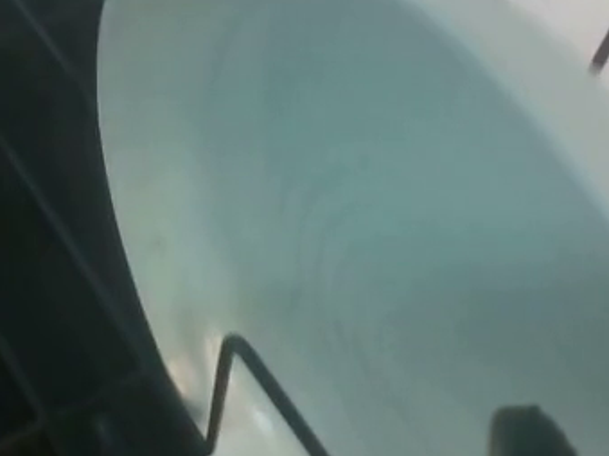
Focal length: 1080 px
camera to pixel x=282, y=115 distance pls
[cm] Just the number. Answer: 19.7
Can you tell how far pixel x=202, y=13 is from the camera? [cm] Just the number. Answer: 18.8
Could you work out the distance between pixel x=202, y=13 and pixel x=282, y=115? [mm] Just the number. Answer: 23
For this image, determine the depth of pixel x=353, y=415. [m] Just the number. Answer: 0.231
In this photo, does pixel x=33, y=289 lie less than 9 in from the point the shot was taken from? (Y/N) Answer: N
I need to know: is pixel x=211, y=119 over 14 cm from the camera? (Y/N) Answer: Y
